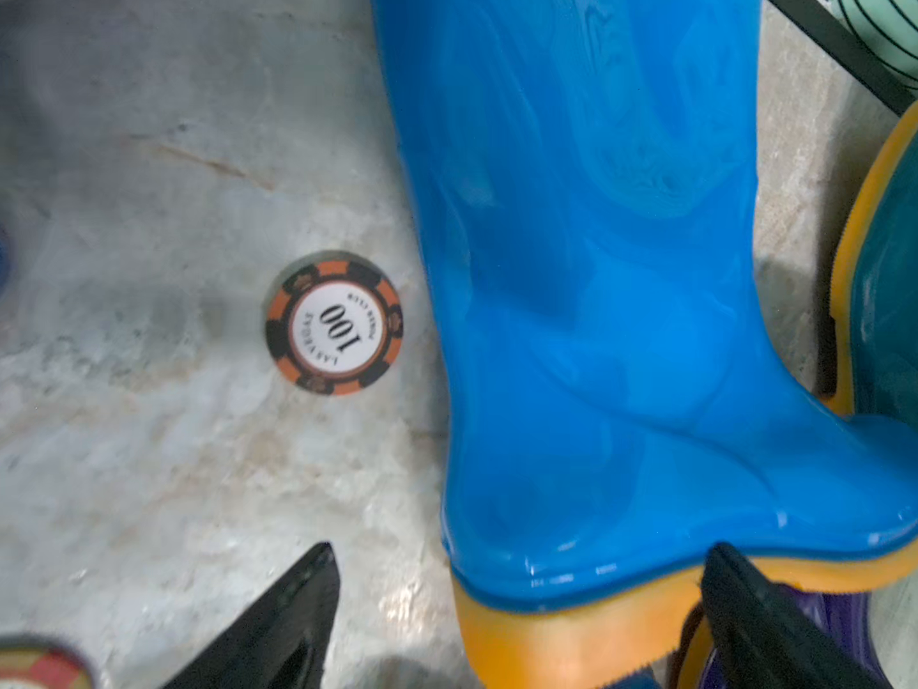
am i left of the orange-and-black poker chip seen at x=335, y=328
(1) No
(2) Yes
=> 1
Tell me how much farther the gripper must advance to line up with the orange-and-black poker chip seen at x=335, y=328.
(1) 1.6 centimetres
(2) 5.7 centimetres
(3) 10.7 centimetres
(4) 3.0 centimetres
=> 2
